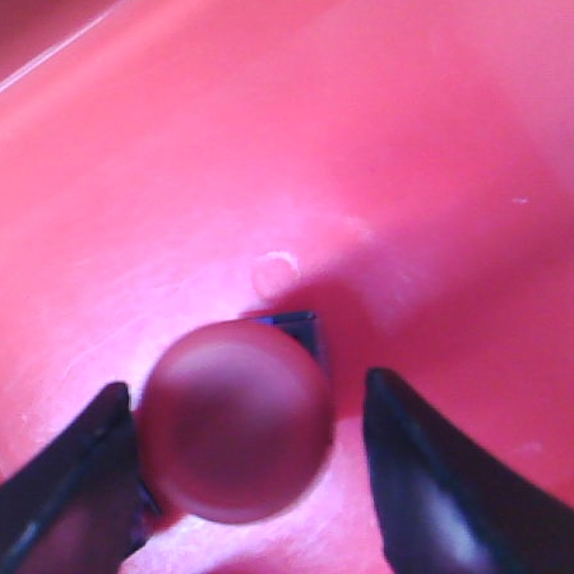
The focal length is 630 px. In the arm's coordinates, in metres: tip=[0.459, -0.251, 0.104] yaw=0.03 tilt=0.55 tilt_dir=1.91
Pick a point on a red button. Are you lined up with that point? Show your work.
Red button: pixel (240, 422)
Going straight down, the gripper lands at: (258, 425)
Gap right in the image ≈ -0.003 m
Gap up in the image ≈ 0.000 m
Image right, in the arm's axes = (cos(yaw), sin(yaw)) = (cos(0.03), sin(0.03)) = (1.000, 0.030)
Image up, in the arm's axes = (-sin(yaw), cos(yaw)) = (-0.030, 1.000)
Move = gap right × image right + gap up × image up = -0.003 × (1.000, 0.030) + 0.000 × (-0.030, 1.000) = (-0.003, 0.000) m
Goal = tip + move = (0.459, -0.251) + (-0.003, 0.000) = (0.456, -0.251) m
Length of the move = √((-0.003)² + 0.000²) = 0.003 m
Lined up (within 0.02 m)? 0.003 < 0.02, so yes
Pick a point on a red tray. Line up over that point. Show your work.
Red tray: pixel (95, 153)
Going straight down, the gripper lands at: (258, 425)
Gap right in the image ≈ -0.067 m
Gap up in the image ≈ 0.081 m
Image right, in the arm's axes = (cos(yaw), sin(yaw)) = (cos(0.03), sin(0.03)) = (1.000, 0.030)
Image up, in the arm's axes = (-sin(yaw), cos(yaw)) = (-0.030, 1.000)
Move = gap right × image right + gap up × image up = -0.067 × (1.000, 0.030) + 0.081 × (-0.030, 1.000) = (-0.069, 0.079) m
Goal = tip + move = (0.459, -0.251) + (-0.069, 0.079) = (0.390, -0.172) m
Length of the move = √((-0.069)² + 0.079²) = 0.105 m
Lined up already (within 0.02 m)? 0.105 ≥ 0.02, so no
